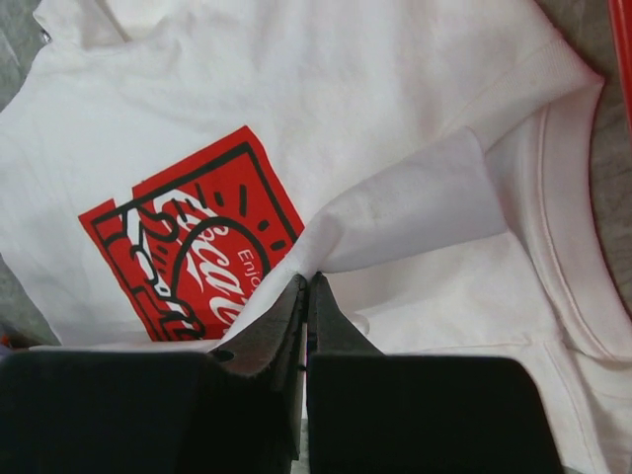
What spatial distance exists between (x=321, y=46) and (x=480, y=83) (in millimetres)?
88

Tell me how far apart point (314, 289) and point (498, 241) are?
0.14m

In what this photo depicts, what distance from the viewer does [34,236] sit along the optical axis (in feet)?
1.49

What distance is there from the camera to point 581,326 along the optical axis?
215 millimetres

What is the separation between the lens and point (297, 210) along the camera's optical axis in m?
0.27

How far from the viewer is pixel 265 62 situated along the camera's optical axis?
23.3 cm

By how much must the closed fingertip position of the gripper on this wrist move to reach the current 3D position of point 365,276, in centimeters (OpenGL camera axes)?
(3.1, -0.8, -9.3)

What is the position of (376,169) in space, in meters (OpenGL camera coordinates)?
(0.031, 0.039, -0.230)

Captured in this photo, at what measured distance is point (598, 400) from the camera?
22.8 centimetres

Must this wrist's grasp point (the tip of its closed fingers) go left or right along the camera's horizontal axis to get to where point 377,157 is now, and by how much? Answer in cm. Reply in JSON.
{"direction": "right", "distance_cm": 3.7}

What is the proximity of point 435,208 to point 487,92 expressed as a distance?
74 millimetres

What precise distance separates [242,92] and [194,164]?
2.96 inches

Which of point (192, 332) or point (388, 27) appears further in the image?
point (192, 332)

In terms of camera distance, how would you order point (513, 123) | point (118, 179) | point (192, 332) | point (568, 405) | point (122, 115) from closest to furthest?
1. point (513, 123)
2. point (568, 405)
3. point (122, 115)
4. point (118, 179)
5. point (192, 332)

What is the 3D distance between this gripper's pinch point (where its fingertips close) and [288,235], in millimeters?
134

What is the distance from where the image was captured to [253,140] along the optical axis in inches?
10.22

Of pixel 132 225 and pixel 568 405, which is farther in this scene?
pixel 132 225

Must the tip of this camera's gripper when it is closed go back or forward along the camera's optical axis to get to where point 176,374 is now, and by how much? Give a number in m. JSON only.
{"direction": "back", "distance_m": 0.117}

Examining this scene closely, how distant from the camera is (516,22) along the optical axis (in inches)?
6.77

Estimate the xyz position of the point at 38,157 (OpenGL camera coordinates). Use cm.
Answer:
(-28.7, 7.8, -38.4)

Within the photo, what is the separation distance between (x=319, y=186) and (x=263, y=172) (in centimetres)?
4.4

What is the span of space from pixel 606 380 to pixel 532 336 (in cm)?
4.6

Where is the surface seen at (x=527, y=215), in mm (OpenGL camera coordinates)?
(108, 10, -204)

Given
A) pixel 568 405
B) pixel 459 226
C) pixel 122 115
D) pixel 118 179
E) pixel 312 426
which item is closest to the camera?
pixel 312 426

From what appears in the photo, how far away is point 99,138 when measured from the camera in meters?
0.33

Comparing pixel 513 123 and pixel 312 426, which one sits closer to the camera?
pixel 312 426

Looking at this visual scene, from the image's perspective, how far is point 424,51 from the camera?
193 millimetres
